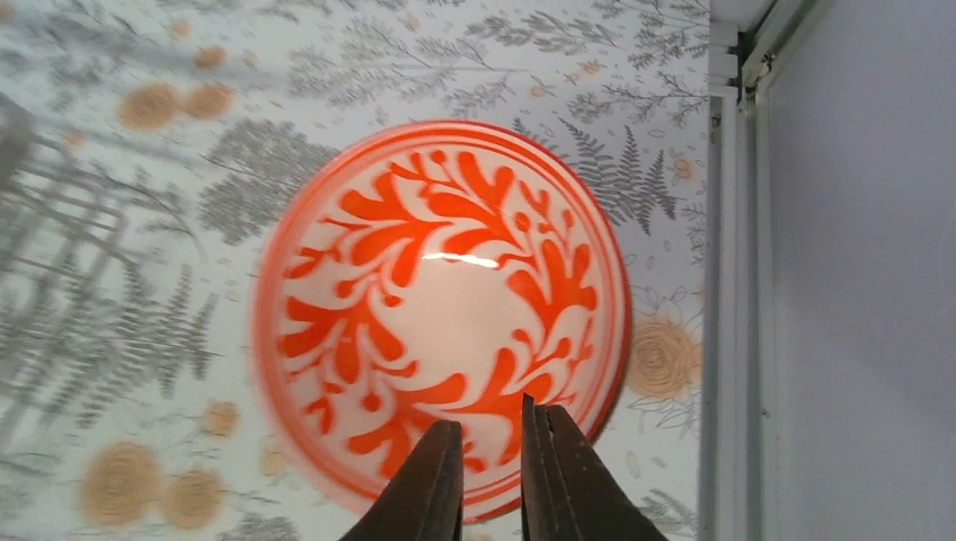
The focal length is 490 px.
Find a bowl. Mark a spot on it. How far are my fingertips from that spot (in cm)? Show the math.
Where the fingertips would meet: pixel (489, 447), depth ≈ 9.5 cm
Bowl: pixel (443, 298), depth ≈ 17.9 cm
Ahead = object depth - fingertip depth = 17.9 - 9.5 = 8.4 cm
Right of the fingertips ≈ -1.5 cm
Down from the fingertips ≈ -2.5 cm
Distance = sqrt(ahead^2 + right^2 + down^2) = sqrt(8.4^2 + (-1.5)^2 + (-2.5)^2) = 8.9 cm
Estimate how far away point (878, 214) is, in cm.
21.7
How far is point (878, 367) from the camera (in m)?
0.206
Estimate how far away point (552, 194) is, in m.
0.144
